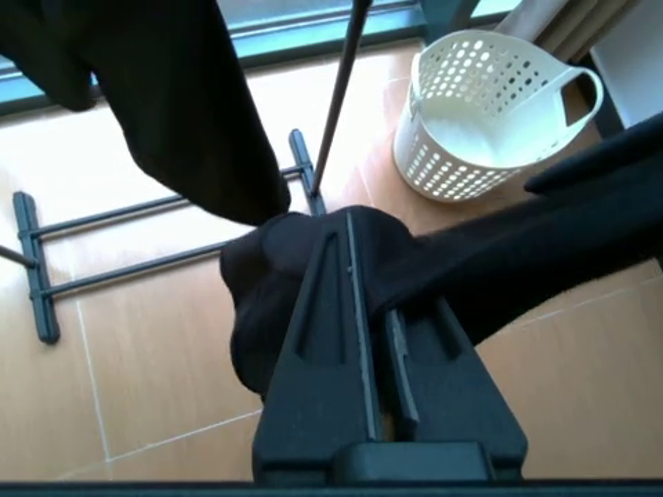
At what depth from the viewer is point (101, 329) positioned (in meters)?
1.153

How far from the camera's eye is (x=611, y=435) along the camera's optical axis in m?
1.280

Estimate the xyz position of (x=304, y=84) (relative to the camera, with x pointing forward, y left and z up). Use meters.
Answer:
(1.406, 0.085, 0.517)

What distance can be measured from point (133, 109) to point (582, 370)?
1.362 metres

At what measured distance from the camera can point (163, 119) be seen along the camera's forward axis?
18.39 inches

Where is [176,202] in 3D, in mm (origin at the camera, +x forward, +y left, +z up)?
(1252, 435, 131)

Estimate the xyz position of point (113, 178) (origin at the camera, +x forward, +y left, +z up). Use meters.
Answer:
(1.253, 0.613, 0.198)

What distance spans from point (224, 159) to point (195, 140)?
37 mm

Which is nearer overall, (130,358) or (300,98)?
(130,358)

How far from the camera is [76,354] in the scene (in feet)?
3.705

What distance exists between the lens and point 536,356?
130.5 cm

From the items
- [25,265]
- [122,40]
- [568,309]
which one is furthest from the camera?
[568,309]

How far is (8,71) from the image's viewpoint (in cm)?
121.2

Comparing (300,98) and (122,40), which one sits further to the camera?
(300,98)

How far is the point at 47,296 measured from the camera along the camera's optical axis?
3.714 ft

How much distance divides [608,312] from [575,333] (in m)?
0.137

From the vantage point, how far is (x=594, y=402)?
1297 mm

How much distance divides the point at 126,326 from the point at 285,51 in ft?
3.015

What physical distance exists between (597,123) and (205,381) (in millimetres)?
1509

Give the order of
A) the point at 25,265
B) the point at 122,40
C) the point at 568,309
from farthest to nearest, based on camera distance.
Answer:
the point at 568,309 → the point at 25,265 → the point at 122,40

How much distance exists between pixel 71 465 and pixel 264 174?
977mm

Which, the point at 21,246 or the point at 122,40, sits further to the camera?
the point at 21,246

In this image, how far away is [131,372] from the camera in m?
1.139
